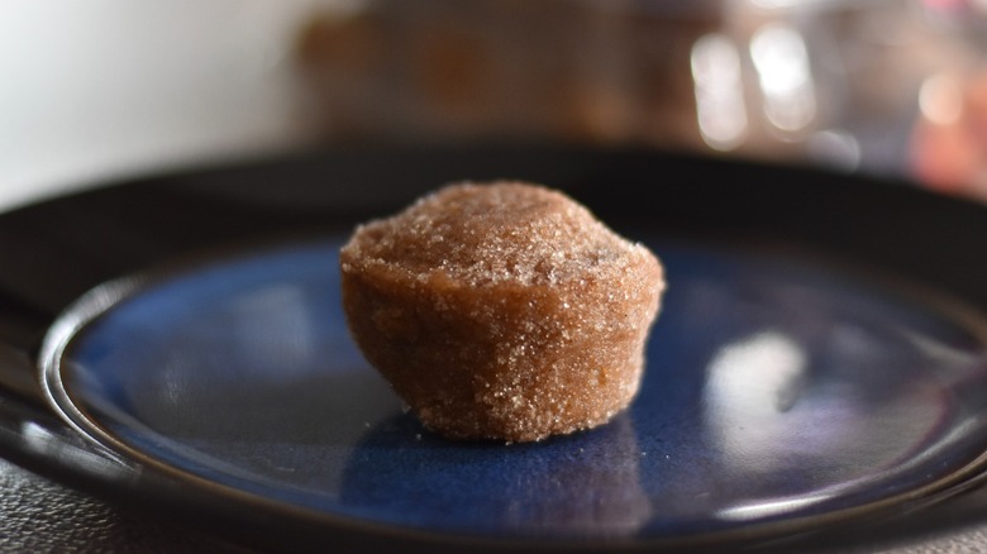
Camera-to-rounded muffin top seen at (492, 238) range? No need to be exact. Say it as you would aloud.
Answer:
Two hundred fifty-six millimetres
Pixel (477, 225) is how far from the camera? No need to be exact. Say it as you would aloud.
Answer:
Two hundred fifty-nine millimetres
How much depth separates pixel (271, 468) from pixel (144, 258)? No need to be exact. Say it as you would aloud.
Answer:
Eighty-one millimetres
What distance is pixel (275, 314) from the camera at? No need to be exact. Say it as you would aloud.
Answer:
Three hundred ten millimetres
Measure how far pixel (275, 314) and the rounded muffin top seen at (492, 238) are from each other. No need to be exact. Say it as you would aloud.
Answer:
Sixty-eight millimetres
